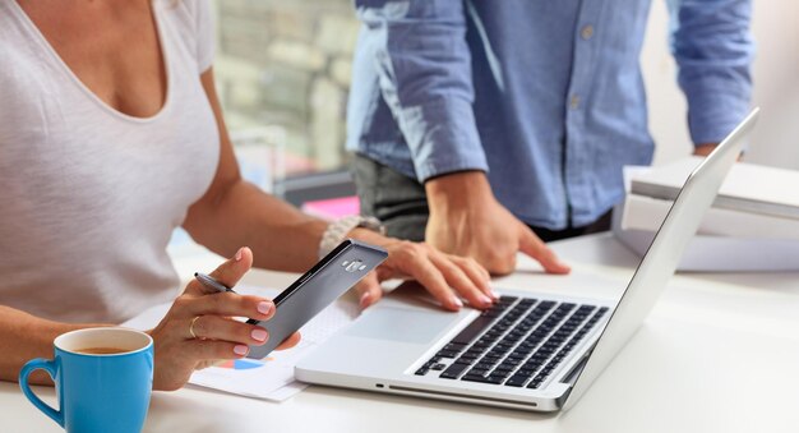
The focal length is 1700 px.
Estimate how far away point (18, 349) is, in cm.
124.1
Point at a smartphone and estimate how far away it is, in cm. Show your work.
Location: (317, 290)
Opposite edges: (246, 355), (373, 245)
Apparent size = √((373 − 246)² + (355 − 245)²) = 168 px
Actual size ≈ 11.8 cm
Depth = focal length × actual size / apparent size = 1700 × 11.8 / 168 = 119.4 cm
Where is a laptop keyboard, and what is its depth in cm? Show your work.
Location: (515, 342)
Opposite edges: (415, 373), (606, 312)
Apparent size = √((606 − 415)² + (373 − 312)²) = 201 px
Actual size ≈ 15.7 cm
Depth = focal length × actual size / apparent size = 1700 × 15.7 / 201 = 132.8 cm
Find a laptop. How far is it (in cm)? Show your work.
Location: (513, 327)
Opposite edges: (303, 381), (754, 120)
Apparent size = √((754 − 303)² + (381 − 120)²) = 521 px
Actual size ≈ 39.9 cm
Depth = focal length × actual size / apparent size = 1700 × 39.9 / 521 = 130.2 cm
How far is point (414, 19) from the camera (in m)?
1.698
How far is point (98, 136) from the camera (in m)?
1.403
